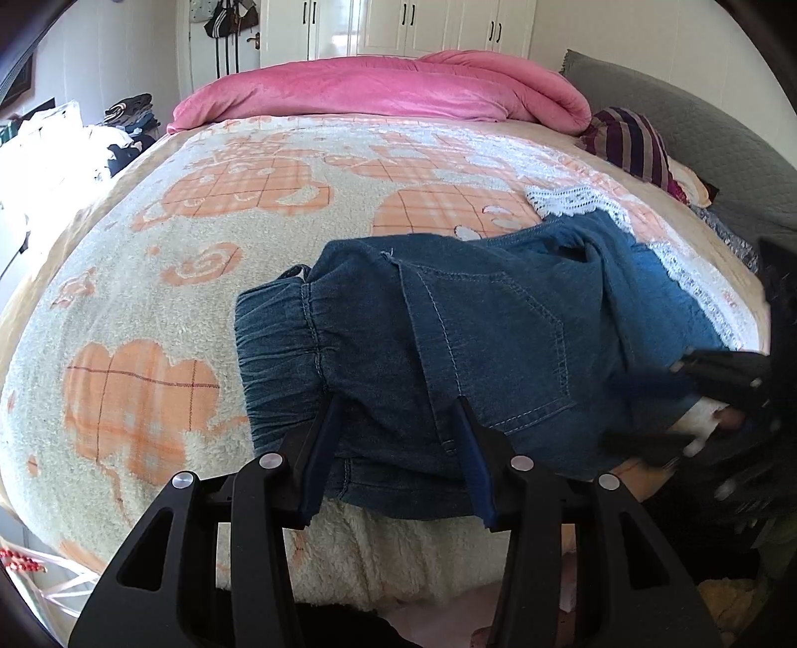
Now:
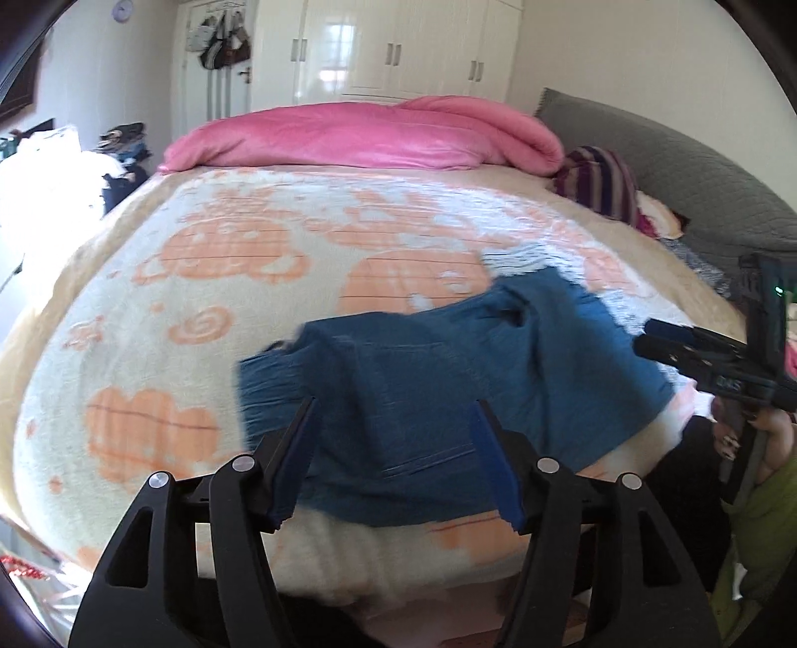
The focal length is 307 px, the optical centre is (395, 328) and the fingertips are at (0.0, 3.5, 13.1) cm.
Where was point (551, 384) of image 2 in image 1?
[626, 331]
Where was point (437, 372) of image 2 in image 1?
[501, 308]
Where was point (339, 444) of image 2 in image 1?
[384, 407]
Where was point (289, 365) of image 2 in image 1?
[309, 298]
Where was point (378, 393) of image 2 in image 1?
[431, 332]
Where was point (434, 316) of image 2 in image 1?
[488, 246]
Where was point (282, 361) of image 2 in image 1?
[300, 293]
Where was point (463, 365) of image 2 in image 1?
[532, 302]
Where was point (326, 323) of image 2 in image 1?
[361, 242]
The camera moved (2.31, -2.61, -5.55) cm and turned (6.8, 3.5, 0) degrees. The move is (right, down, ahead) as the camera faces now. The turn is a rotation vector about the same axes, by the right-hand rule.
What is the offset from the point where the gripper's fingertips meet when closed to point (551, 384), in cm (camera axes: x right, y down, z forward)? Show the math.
Same point in image 1: (626, 331)
Lens distortion: too large to triangulate
Depth by eye ≈ 26.1 cm
Right of the camera ≈ 14.8 cm
Down from the camera ≈ 5.4 cm
Offset = (right, down, depth) - fingertips = (14.8, 5.4, 26.1) - (0.0, 3.5, 13.1) = (14.8, 1.9, 13.0) cm
Would the fingertips close on that exact spot? no
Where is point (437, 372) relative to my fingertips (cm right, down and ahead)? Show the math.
Same point in image 1: (501, 308)
Lens distortion: too large to triangulate
Depth by eye ≈ 24.1 cm
Right of the camera = (x - centre x) × depth / focal length = (437 - 395) × 24.1 / 307 = 3.3 cm
Down from the camera = (y - centre y) × depth / focal length = (372 - 328) × 24.1 / 307 = 3.5 cm
Offset = (right, down, depth) - fingertips = (3.3, 3.5, 24.1) - (0.0, 3.5, 13.1) = (3.3, 0.0, 11.0) cm
Would the fingertips close on that exact spot? no
